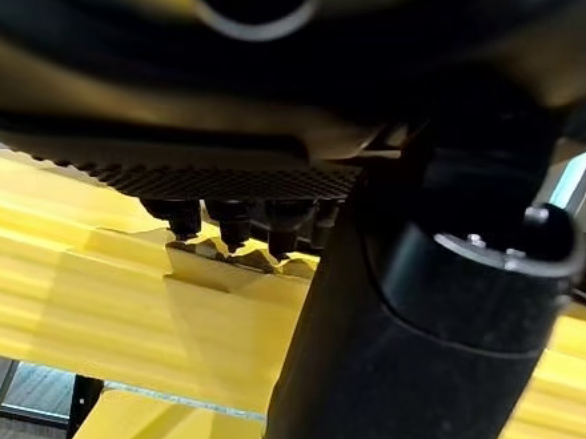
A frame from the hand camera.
Operator: If I drew a straight line from pixel <497, 47> to pixel <344, 266>, how long would it be, in meters? A rough figure will do.
Robot: 0.04 metres
Operator: Tell me if pixel <462, 254> is nearer to the camera than 0.1 metres. Yes or no?
Robot: yes
Operator: please estimate depth for pixel <497, 47>
I need it in meters. A rough figure will do.
Robot: 0.06 metres
Operator: how far away is pixel <388, 284> from pixel <417, 233>
I need it in meters. A rough figure will do.
Robot: 0.01 metres
Operator: Is pixel <458, 422> more distant from the camera than 0.04 metres? Yes or no?
Robot: yes
Operator: What's the z-distance of pixel <534, 220> from the camera, in meters? A rough figure will do.
Robot: 0.07 metres
Operator: For this image, determine the depth of pixel <417, 233>. I need it in meters. A rough figure will do.
Robot: 0.07 metres
